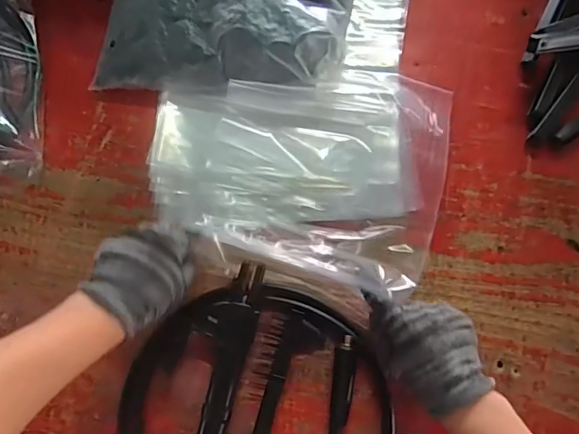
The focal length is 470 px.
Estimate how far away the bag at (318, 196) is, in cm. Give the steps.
Edge pixels: (150, 181), (445, 181)
True size ≈ 30.8 cm
Size in the image = 445 - 150 = 295 px
Distance from the camera = focal length * true size / size in the image = 470 * 30.8 / 295 = 49.1 cm
